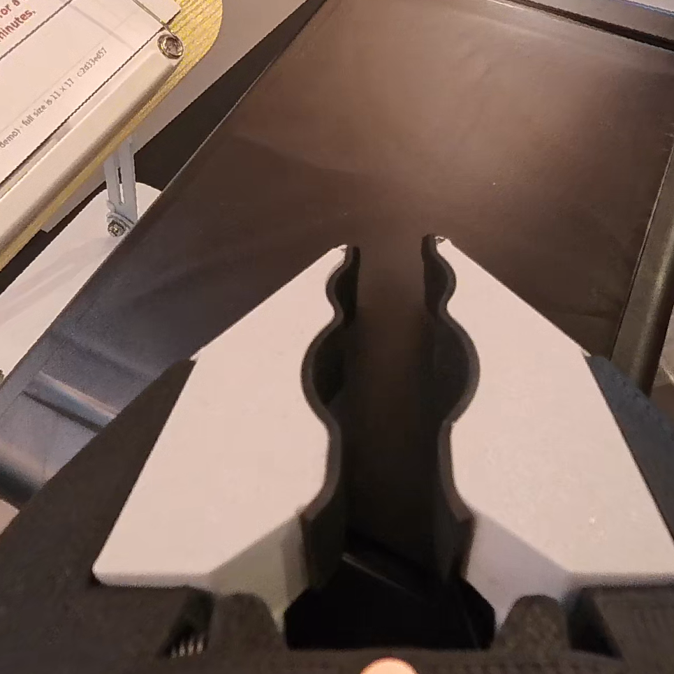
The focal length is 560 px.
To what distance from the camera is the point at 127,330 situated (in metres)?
0.165

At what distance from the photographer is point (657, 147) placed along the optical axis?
17.6 centimetres

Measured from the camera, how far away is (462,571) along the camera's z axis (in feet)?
0.250

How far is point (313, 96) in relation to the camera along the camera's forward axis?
0.646ft

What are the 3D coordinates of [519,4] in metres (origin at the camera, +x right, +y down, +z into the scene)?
(0.073, -0.134, 0.212)

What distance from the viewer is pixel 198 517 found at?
0.237 feet

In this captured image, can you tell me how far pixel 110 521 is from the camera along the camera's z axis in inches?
2.87

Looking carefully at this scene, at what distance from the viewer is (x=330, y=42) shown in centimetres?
20.9

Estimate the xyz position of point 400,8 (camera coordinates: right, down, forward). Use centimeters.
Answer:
(2.6, -13.1, 21.5)

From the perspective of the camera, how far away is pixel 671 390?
0.358m

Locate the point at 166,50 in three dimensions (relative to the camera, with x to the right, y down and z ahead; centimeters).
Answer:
(-8.1, -14.0, 27.4)

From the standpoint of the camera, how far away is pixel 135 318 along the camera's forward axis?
0.546ft
